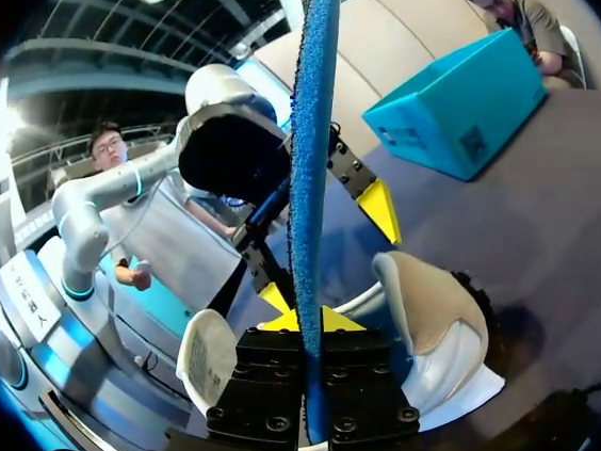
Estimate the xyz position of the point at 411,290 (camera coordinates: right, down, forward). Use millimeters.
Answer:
(45, 27, 81)

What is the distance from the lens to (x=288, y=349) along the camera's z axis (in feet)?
0.230

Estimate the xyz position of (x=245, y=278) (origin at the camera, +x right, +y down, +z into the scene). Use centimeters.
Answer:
(-19.3, 18.6, 75.6)

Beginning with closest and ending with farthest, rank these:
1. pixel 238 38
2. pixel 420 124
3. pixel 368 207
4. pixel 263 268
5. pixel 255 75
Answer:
pixel 368 207 → pixel 263 268 → pixel 420 124 → pixel 255 75 → pixel 238 38

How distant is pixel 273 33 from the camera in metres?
4.189

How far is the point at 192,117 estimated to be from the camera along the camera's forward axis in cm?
13.5

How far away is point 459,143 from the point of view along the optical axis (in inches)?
8.82

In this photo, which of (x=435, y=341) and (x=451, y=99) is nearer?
(x=435, y=341)

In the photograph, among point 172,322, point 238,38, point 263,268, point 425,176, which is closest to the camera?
point 263,268

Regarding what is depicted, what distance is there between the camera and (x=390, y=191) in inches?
16.42

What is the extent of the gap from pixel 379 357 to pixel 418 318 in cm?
2.4

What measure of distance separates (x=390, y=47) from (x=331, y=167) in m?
2.296

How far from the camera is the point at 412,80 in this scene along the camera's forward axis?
479 mm

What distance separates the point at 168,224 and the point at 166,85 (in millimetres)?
5085

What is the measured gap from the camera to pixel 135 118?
3840 mm

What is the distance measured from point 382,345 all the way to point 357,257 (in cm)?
28.1

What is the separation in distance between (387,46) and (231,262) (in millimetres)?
2253

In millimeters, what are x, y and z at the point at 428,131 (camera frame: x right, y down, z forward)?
(177, -132, 256)

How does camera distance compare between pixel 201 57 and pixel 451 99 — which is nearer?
pixel 451 99

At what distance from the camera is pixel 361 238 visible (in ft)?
1.235

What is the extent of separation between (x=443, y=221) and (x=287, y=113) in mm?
1656

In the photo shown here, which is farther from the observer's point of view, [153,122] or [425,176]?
[153,122]

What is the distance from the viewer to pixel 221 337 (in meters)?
0.123
